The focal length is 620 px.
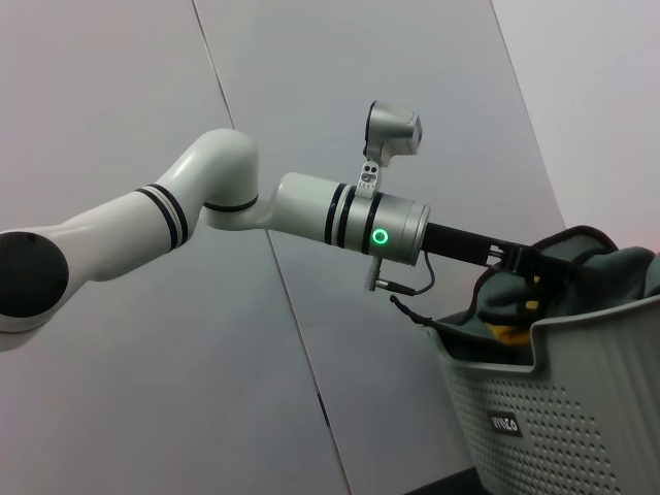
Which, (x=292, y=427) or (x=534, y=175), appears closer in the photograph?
(x=292, y=427)

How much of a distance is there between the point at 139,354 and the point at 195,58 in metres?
0.357

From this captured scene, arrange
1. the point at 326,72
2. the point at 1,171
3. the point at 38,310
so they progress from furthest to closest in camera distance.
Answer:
the point at 326,72 > the point at 1,171 > the point at 38,310

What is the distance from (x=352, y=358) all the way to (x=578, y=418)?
355mm

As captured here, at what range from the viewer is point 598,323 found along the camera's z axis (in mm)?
399

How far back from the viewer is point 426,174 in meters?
0.819

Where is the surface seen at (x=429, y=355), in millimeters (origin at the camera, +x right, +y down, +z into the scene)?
(117, 134, 787)

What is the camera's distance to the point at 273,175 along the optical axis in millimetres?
769

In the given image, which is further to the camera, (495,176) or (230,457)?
(495,176)

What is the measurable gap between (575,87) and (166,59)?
0.494 meters

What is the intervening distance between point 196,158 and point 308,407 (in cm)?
36.0

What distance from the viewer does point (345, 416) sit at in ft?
2.466

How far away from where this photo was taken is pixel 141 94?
2.430ft

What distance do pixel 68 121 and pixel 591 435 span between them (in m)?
0.620

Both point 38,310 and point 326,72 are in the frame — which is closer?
point 38,310

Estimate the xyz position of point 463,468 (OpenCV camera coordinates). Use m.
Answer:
(0.155, 0.269, 0.771)

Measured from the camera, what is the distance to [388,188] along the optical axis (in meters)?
0.805

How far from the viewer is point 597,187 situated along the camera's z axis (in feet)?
2.530

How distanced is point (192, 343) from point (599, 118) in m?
0.543

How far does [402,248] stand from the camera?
550 millimetres

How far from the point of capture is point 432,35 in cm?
84.6

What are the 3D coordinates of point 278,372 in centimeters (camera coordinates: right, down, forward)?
(-6.9, 14.6, 74.0)

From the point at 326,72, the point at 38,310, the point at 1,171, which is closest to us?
the point at 38,310
